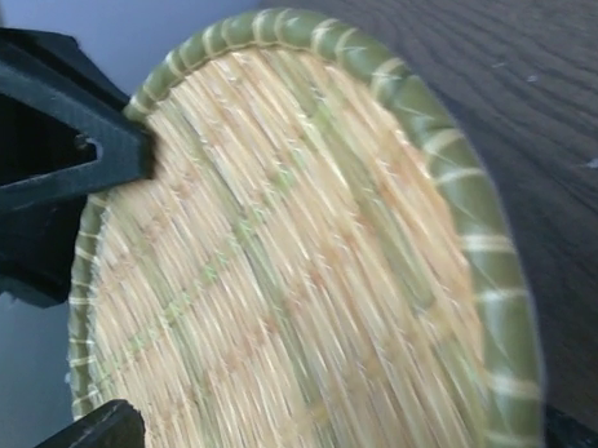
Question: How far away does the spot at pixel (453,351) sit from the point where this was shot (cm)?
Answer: about 8.5 cm

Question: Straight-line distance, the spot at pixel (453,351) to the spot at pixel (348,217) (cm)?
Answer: about 3.8 cm

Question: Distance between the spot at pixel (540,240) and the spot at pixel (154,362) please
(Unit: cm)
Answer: about 17.2 cm

